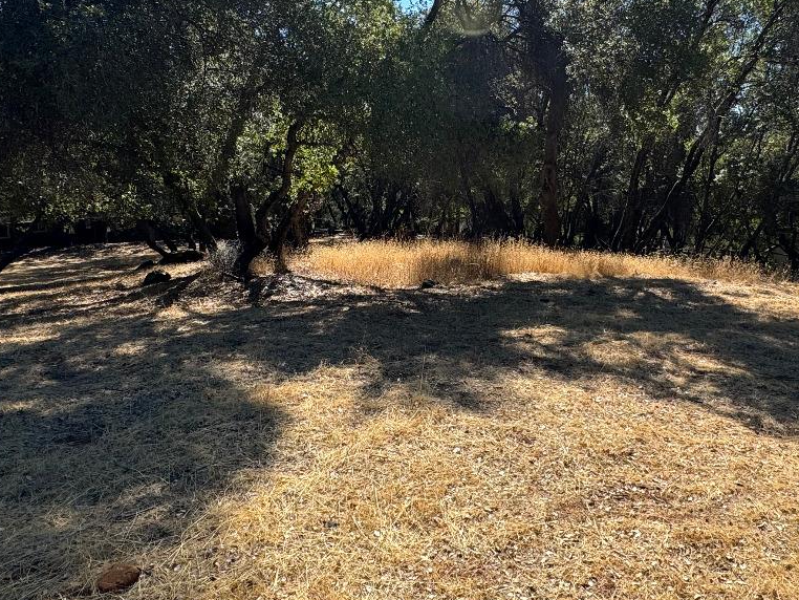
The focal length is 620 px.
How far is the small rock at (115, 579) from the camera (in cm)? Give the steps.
Edge pixels: (96, 579), (139, 577)
Physical span ≈ 15.9 cm
Apparent span = √((139 - 96)² + (579 - 577)²) = 43 px
Distance from the camera = focal length × physical span / apparent span = 620 × 15.9 / 43 = 229.3 cm
